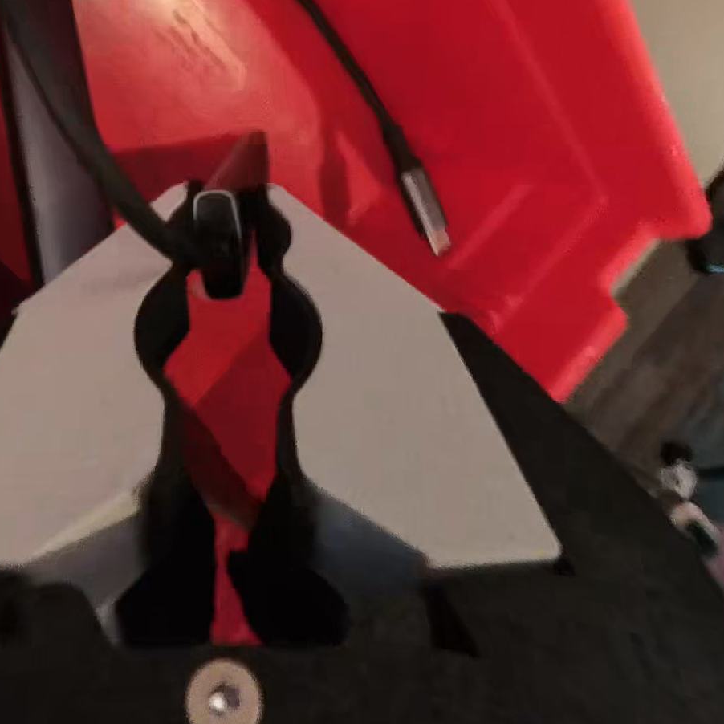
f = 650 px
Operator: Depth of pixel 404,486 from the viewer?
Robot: approx. 3.0 in
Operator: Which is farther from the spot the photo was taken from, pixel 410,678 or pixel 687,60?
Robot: pixel 687,60
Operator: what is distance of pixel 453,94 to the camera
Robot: approx. 7.7 in
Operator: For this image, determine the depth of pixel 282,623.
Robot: approx. 7.4 in
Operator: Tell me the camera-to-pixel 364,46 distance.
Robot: approx. 7.8 in
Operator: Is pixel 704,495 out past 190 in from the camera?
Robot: nope
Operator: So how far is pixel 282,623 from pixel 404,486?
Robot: approx. 5.1 in
